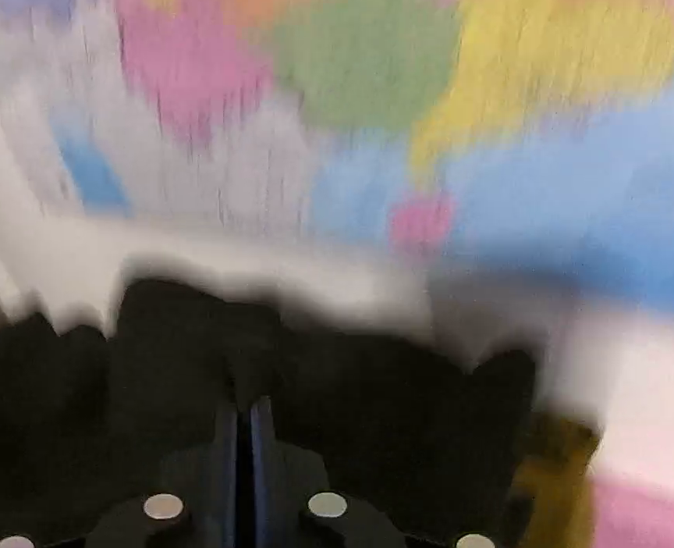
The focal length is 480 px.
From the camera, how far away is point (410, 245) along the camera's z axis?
23.7 centimetres

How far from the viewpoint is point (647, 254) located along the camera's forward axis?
6.38 inches

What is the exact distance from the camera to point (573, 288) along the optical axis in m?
0.192

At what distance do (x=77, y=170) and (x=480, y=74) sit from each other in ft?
1.340

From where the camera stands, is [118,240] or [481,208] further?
[118,240]

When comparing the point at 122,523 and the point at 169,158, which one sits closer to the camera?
the point at 122,523

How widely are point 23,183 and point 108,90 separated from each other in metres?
0.381

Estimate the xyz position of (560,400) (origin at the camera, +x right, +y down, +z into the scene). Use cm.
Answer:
(11.8, 6.2, 22.5)

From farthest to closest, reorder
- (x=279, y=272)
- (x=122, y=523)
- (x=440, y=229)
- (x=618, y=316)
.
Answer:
(x=279, y=272), (x=440, y=229), (x=618, y=316), (x=122, y=523)

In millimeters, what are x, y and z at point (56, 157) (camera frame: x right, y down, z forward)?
(-293, -130, 442)

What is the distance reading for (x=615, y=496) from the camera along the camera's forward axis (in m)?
0.211

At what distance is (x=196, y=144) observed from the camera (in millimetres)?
292

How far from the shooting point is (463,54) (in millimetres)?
166

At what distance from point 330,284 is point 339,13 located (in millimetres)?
158

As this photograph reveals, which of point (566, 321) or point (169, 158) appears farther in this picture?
point (169, 158)

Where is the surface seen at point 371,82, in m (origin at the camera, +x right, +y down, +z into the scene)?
(0.017, -0.082, 0.197)

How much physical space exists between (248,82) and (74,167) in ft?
0.952

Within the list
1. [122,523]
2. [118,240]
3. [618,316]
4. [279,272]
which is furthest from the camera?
[118,240]

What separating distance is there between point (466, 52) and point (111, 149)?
30.7cm

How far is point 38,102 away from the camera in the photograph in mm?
396

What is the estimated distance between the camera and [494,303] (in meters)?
0.223

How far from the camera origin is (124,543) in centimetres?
6.3

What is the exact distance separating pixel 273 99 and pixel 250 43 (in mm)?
32
